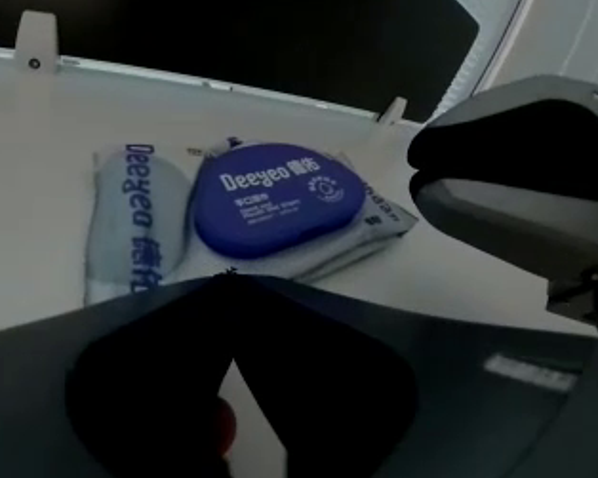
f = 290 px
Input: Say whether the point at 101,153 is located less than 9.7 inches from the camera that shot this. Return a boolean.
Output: True
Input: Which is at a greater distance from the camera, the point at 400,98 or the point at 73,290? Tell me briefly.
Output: The point at 400,98 is further away.
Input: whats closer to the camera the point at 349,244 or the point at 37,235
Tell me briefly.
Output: The point at 37,235, it seems.
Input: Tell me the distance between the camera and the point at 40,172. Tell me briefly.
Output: Roughly 5.0 inches from the viewpoint.
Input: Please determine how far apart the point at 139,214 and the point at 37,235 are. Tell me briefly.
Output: Around 2.3 inches, point to point.
